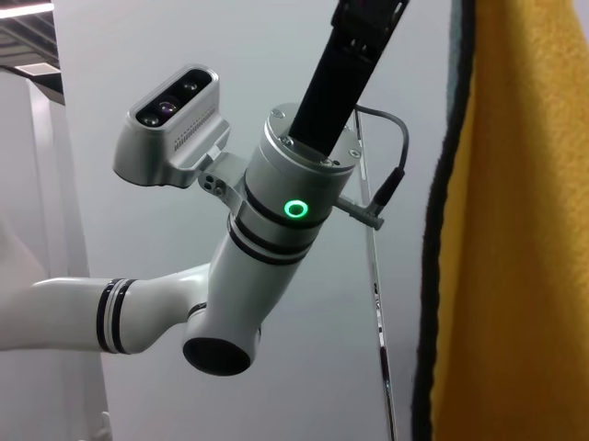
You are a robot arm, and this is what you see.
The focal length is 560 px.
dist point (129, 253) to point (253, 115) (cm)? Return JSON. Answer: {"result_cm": 23.1}
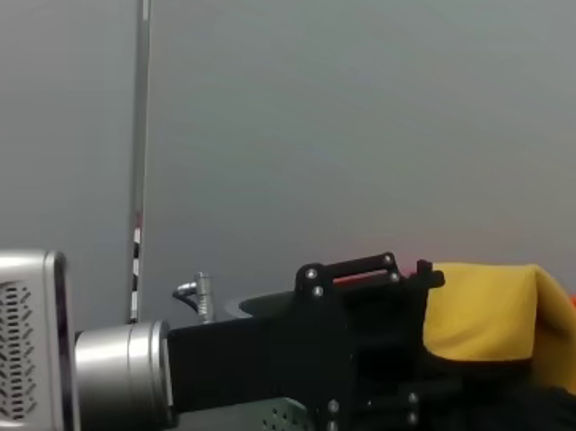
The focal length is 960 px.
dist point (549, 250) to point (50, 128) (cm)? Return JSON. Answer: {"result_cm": 43.8}
